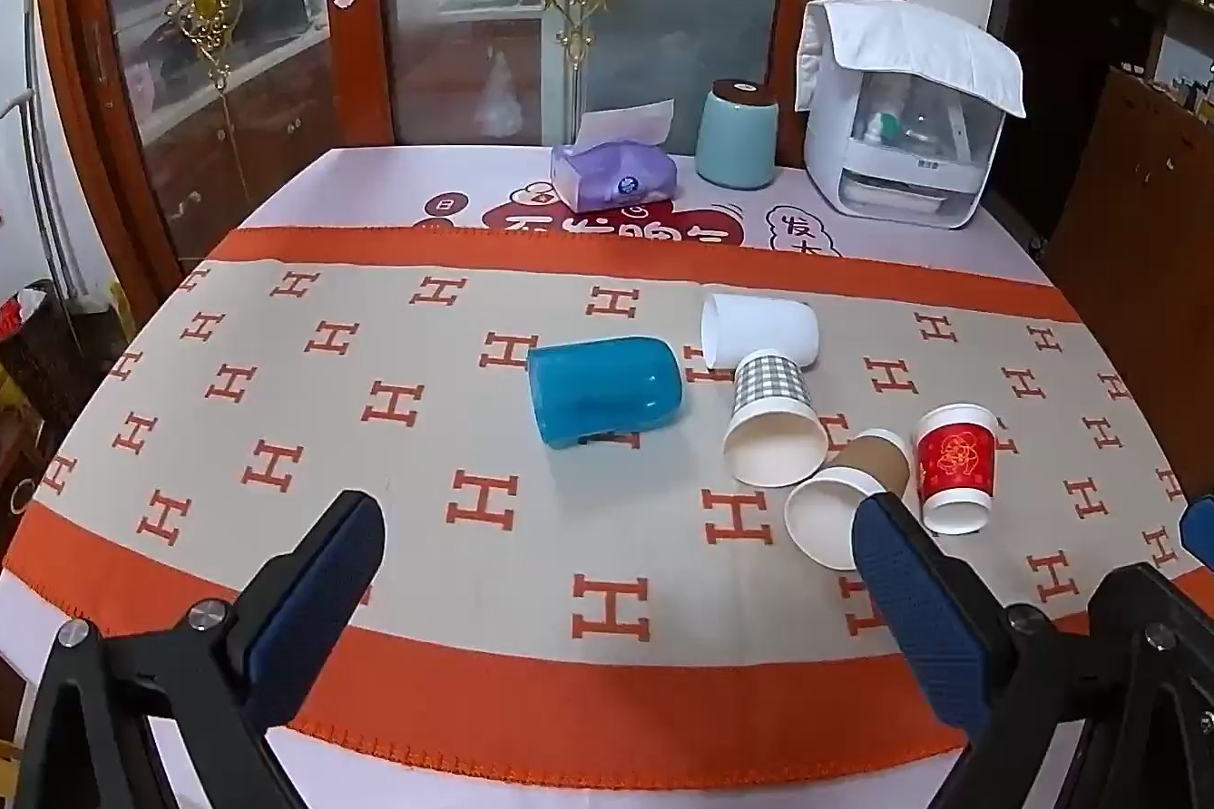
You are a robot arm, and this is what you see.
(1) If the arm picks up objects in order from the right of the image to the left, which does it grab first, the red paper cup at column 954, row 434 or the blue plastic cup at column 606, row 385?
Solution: the red paper cup
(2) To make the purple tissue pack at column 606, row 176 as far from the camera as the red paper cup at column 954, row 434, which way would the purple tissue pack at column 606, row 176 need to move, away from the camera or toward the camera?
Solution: toward the camera
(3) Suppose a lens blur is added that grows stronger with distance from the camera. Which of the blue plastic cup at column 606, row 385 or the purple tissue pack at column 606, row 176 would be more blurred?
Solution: the purple tissue pack
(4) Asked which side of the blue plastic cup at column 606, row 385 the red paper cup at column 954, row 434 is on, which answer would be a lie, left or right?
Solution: left
